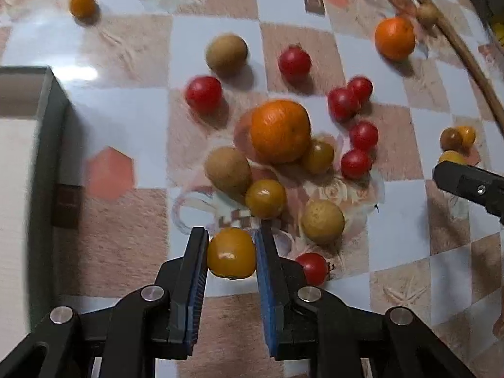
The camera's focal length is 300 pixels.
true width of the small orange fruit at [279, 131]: 3 cm
